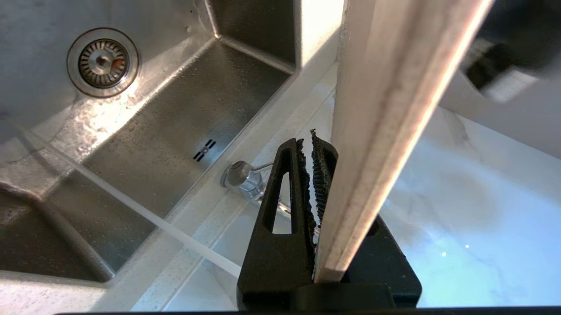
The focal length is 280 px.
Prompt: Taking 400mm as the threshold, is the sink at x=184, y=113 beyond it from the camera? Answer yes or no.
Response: Yes.

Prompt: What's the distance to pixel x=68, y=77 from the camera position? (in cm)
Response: About 43.2cm.

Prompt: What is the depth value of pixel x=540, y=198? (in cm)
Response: Its depth is about 54.8cm.

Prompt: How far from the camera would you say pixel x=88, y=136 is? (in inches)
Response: Maybe 19.7in.

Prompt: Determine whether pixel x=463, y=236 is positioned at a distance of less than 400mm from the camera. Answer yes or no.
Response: No.

